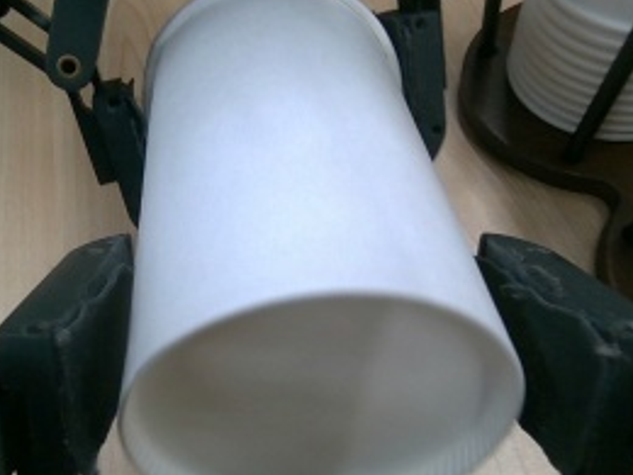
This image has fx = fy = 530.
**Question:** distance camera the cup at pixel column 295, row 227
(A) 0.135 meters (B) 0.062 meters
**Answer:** (B)

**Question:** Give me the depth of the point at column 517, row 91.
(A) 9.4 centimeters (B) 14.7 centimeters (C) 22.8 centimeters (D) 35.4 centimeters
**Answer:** (C)

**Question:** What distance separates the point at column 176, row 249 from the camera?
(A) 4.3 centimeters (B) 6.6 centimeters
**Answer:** (B)

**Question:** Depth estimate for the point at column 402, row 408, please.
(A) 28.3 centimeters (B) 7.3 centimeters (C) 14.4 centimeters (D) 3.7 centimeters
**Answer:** (B)

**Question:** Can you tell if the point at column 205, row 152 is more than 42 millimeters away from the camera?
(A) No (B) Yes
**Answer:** (B)

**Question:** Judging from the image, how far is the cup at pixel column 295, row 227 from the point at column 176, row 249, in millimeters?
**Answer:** 16 millimeters

